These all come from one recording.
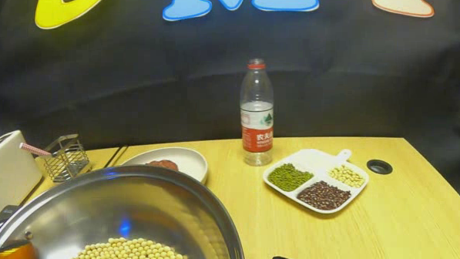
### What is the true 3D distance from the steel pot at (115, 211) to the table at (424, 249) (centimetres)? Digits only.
40.4

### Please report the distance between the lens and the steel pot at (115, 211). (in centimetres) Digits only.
23.7

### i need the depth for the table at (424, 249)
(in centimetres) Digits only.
22.1

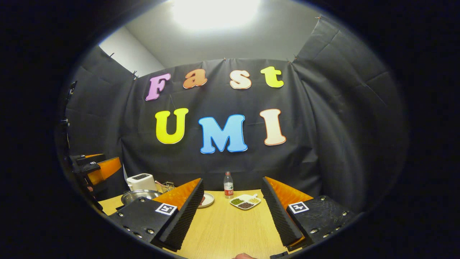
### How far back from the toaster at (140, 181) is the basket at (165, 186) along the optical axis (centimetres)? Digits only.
13.2

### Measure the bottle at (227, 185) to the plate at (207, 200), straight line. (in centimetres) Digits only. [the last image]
18.0

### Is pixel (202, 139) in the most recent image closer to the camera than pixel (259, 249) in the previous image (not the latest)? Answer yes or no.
No

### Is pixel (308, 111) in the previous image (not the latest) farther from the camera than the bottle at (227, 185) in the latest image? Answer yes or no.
No

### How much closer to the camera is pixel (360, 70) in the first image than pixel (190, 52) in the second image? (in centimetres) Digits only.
130.7

